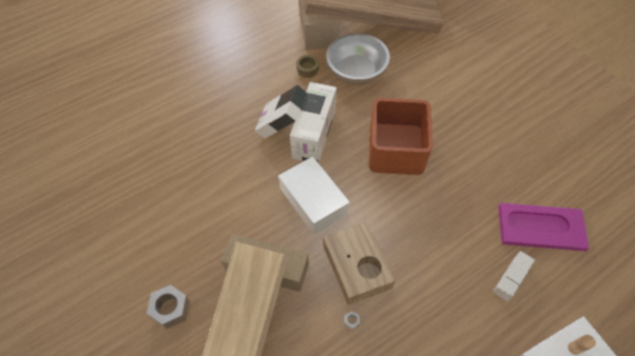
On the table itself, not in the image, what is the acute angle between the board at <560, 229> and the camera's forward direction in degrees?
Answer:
84
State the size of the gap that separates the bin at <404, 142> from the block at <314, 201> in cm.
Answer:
6.3
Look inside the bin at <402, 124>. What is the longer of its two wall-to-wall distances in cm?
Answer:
7.2
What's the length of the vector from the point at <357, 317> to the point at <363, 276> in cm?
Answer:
5.1
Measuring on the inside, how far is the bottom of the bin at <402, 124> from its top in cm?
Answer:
4.7
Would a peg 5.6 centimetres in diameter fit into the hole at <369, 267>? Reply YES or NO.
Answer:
NO
